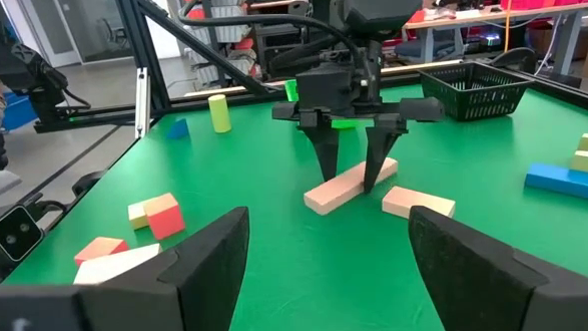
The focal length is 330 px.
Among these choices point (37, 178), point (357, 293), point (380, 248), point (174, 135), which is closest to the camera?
point (357, 293)

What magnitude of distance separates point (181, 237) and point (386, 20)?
0.884 ft

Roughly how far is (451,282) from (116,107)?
0.766 m

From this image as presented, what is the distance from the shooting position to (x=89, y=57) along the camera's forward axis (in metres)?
4.309

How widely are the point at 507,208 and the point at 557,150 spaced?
0.494 feet

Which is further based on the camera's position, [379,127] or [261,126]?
[261,126]

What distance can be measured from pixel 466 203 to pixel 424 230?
260 millimetres

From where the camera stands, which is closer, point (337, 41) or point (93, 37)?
point (337, 41)

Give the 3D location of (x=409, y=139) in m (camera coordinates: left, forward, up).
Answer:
(-0.162, 0.457, 0.036)

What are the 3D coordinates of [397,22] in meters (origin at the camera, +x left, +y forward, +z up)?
(-0.084, 0.262, 0.116)

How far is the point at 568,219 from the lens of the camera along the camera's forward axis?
11.13 inches

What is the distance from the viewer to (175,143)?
53.3 centimetres

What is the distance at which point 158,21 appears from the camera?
1.936 feet

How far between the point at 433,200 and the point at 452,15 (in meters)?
2.317

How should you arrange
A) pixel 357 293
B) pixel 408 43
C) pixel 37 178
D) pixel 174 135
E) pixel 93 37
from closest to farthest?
pixel 357 293 < pixel 174 135 < pixel 37 178 < pixel 408 43 < pixel 93 37

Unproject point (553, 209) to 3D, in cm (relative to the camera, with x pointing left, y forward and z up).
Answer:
(-24.0, 29.7, -4.0)

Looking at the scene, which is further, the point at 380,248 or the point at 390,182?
the point at 390,182

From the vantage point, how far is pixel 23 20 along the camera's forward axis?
3.955 metres

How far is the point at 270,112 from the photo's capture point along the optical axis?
622mm

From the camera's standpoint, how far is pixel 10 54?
0.594m

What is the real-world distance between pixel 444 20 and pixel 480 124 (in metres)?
1.958

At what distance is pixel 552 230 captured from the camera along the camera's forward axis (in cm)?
27.4

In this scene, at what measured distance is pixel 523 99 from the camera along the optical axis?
1.774 feet
